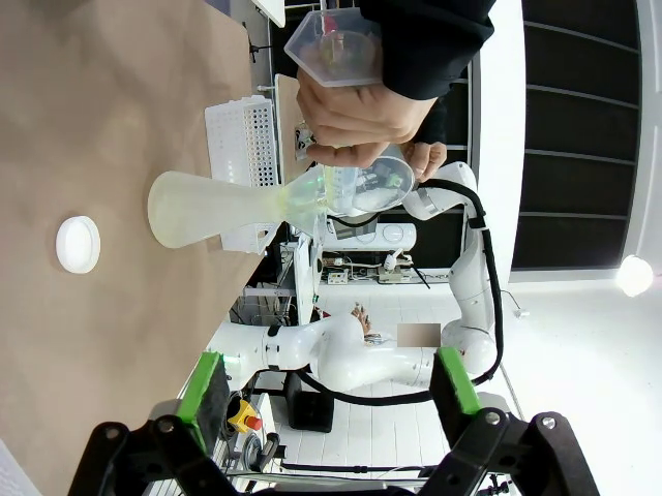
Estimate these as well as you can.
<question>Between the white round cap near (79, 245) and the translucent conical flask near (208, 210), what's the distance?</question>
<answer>0.17 meters</answer>
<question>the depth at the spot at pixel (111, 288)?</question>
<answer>0.35 meters</answer>
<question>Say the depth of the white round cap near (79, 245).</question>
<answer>0.29 meters</answer>
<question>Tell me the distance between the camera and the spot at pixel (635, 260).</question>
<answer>2.24 meters</answer>
